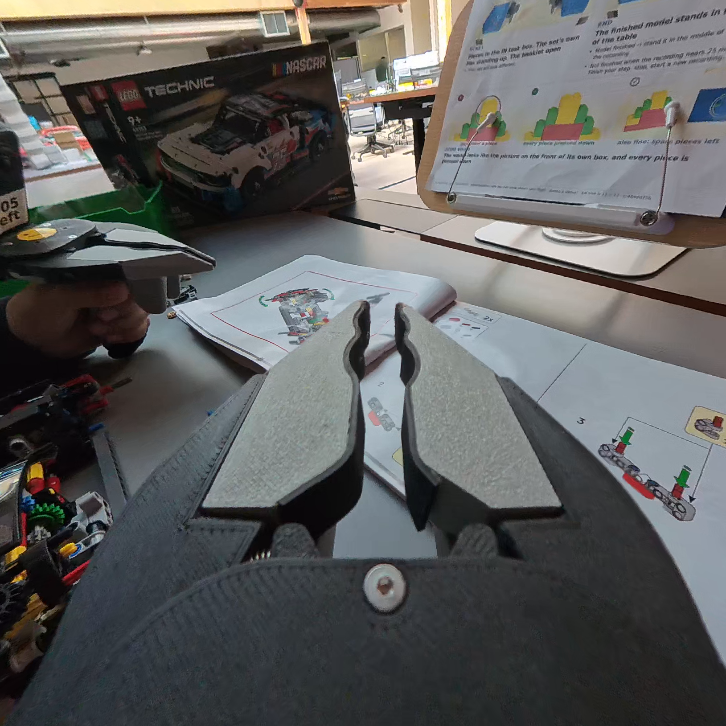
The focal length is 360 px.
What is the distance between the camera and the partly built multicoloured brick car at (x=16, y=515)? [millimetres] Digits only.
168
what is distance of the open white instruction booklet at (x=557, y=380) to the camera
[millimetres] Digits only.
245
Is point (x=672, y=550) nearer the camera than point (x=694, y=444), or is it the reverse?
point (x=672, y=550)
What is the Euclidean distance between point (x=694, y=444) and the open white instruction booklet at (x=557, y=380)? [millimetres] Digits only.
78
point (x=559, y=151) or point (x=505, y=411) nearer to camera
point (x=505, y=411)
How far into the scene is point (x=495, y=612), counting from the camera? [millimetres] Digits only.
49
